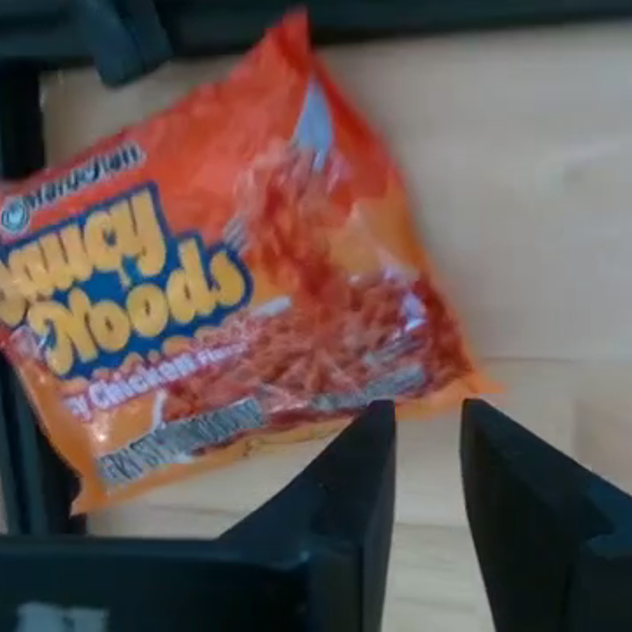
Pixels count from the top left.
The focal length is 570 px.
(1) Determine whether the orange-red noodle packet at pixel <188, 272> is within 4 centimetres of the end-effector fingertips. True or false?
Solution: False
